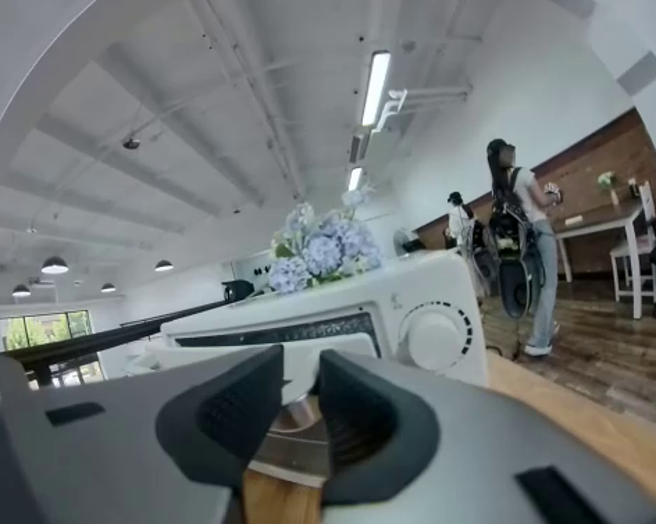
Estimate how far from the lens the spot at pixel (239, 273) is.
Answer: 5.64 m, roughly.
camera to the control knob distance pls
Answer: Roughly 0.13 m.
